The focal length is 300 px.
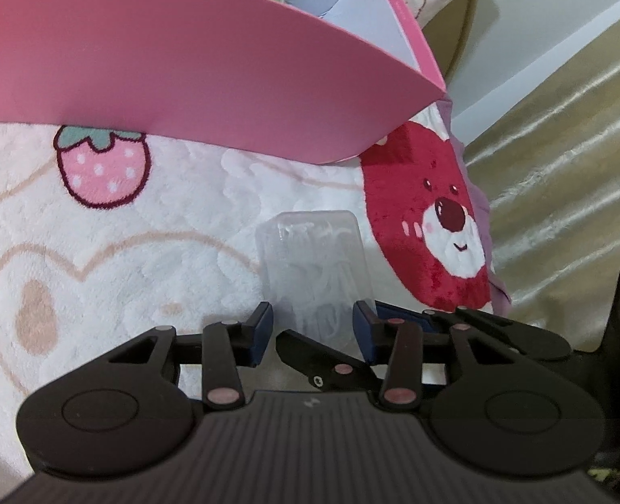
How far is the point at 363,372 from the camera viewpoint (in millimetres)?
104

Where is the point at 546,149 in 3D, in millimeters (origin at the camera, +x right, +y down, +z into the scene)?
(487, -207, 454)

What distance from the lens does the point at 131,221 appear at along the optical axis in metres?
0.143

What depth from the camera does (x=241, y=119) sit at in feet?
0.525

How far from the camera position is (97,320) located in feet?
0.395

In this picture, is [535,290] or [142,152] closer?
[142,152]

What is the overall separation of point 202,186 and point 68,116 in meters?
0.101

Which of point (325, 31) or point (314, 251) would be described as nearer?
point (325, 31)

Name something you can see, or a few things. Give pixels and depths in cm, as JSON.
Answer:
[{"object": "bear blanket", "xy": [104, 252], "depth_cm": 13.1}, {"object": "pink box", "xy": [185, 70], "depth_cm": 11.6}]

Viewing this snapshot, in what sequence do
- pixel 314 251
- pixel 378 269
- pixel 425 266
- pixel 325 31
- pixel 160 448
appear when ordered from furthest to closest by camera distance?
1. pixel 425 266
2. pixel 378 269
3. pixel 314 251
4. pixel 325 31
5. pixel 160 448

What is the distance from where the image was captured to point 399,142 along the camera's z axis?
275 millimetres

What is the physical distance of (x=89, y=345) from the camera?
0.115 m

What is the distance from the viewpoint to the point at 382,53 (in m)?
0.115

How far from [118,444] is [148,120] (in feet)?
0.546

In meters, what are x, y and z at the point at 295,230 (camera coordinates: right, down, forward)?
(-0.008, -0.012, 0.166)

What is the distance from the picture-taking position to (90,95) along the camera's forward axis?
0.375ft

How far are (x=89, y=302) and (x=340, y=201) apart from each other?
7.03 inches

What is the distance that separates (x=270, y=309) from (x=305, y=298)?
0.022m
